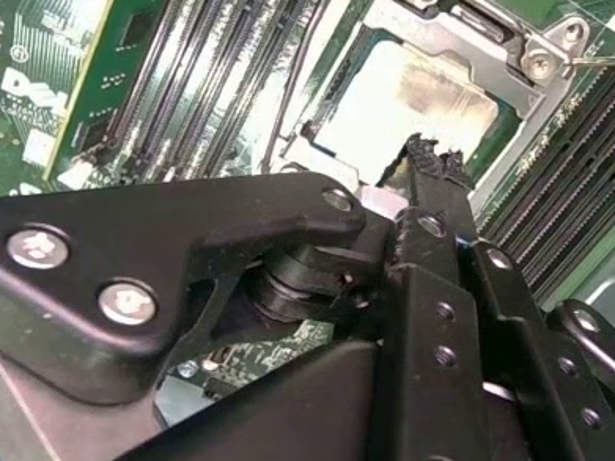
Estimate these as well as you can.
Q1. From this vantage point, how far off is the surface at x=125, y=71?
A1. The surface at x=125, y=71 sits about 17.9 centimetres away.

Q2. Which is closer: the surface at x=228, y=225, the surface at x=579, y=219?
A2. The surface at x=228, y=225 is in front.

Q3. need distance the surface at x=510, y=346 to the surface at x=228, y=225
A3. Estimated: 4.8 centimetres.

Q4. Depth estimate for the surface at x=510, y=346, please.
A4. 9.7 centimetres.

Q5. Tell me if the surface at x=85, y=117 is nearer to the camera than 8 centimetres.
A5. No.

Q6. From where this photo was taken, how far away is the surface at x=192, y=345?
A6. Around 9.7 centimetres.

